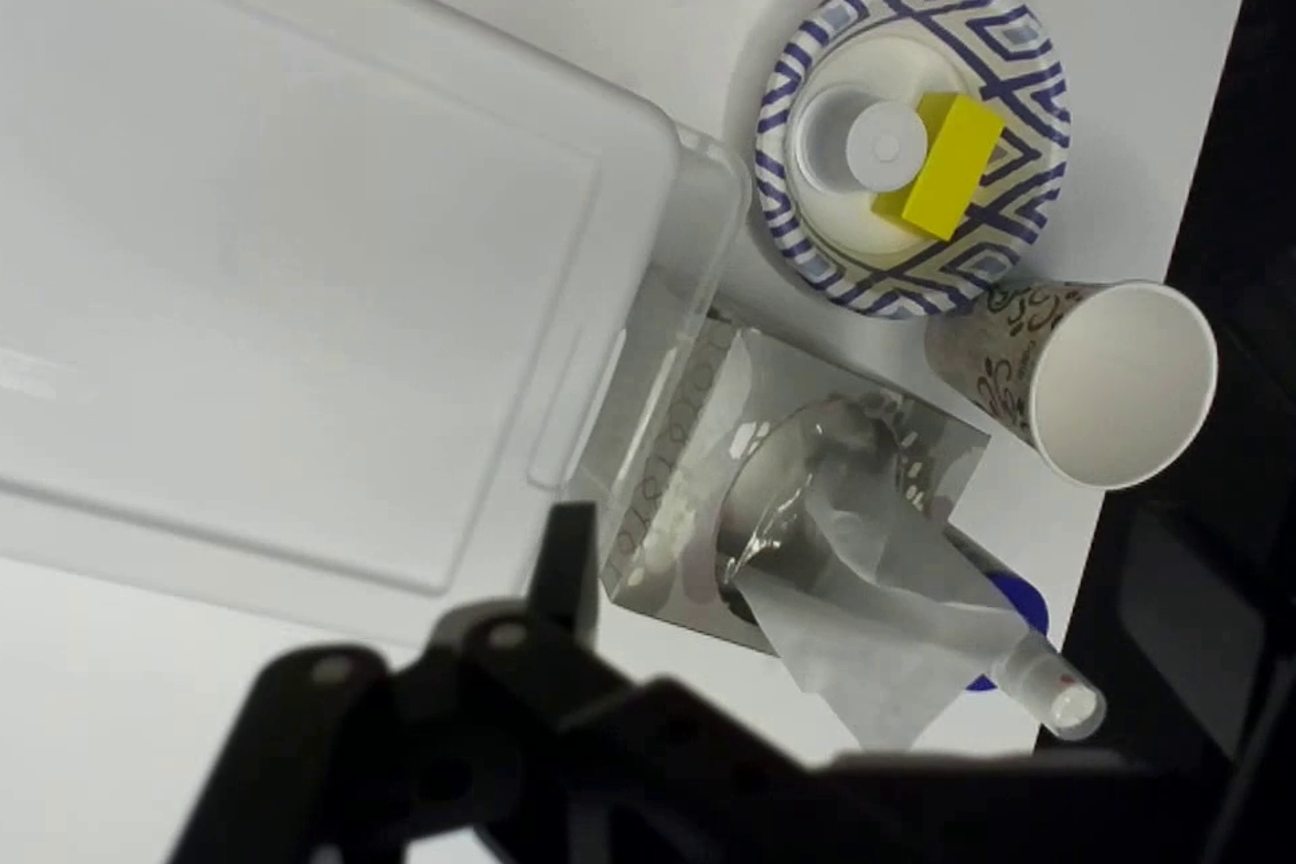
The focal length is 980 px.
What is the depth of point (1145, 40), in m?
0.485
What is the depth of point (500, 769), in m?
0.115
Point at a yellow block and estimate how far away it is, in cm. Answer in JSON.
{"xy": [924, 206], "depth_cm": 44.8}
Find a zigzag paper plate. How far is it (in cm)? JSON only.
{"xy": [936, 2], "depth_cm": 42.9}
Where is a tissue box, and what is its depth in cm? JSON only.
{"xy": [752, 380], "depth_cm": 34.1}
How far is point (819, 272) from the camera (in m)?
0.438
